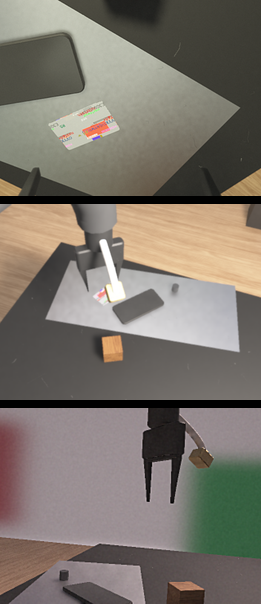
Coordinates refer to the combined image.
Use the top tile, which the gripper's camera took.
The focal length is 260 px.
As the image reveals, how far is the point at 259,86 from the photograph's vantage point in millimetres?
337

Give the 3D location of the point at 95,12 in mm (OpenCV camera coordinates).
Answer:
(-39, -94, 281)

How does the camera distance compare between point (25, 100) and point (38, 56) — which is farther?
point (25, 100)

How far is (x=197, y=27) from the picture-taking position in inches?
11.56

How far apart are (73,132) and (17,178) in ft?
0.45

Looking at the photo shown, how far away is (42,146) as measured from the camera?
14.88 inches

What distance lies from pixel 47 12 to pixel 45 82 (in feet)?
0.27

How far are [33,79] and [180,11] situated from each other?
18.8 cm

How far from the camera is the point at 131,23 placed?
28.9 cm

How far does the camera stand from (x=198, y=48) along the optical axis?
0.31 m

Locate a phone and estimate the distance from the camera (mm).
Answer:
[17, 71], 305 mm

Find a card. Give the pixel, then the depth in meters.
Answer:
(84, 126), 0.359 meters

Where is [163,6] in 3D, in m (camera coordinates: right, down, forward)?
(0.035, -0.099, 0.280)

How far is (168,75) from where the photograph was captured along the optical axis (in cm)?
32.4

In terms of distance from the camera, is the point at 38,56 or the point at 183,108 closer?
the point at 38,56

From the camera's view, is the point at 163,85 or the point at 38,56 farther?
the point at 163,85

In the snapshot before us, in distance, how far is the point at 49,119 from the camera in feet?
1.16

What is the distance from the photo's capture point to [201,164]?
0.41 metres

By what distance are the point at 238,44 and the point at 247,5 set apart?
4.4 centimetres
